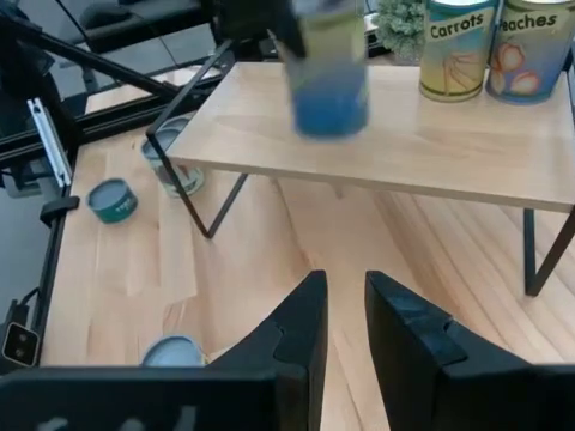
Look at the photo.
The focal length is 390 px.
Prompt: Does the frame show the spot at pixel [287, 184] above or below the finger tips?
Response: above

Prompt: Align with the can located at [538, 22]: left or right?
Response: right

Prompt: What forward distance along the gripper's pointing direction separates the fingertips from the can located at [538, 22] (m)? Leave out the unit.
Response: 0.267

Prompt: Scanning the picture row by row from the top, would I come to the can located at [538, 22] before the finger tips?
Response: yes

